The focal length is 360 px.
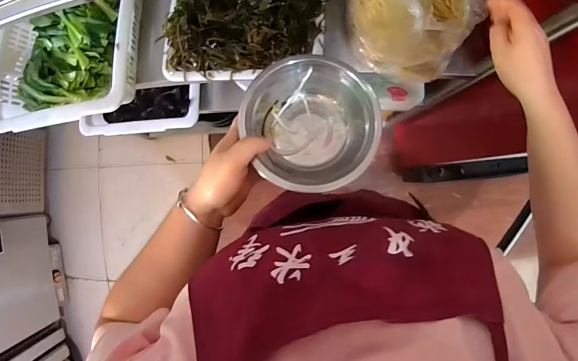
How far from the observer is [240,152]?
1.176 feet

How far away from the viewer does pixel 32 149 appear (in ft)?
4.02

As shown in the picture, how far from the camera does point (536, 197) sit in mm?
326

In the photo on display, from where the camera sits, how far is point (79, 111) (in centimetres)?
48.7

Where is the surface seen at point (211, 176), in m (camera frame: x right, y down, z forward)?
(-0.080, -0.004, 0.362)

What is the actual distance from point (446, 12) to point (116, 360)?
0.59 metres

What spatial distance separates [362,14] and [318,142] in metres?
0.22

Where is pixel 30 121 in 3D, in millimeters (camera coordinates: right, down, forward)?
(-442, -89, 481)

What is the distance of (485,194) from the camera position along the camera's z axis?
1.42 metres

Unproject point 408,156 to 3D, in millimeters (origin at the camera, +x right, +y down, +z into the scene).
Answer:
(506, -102, 1459)

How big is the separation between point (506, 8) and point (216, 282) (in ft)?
1.29

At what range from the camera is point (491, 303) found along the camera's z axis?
0.701 feet

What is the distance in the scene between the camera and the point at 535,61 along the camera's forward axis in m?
0.28

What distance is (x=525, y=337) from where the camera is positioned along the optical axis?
0.605 feet

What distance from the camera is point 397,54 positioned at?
1.647ft
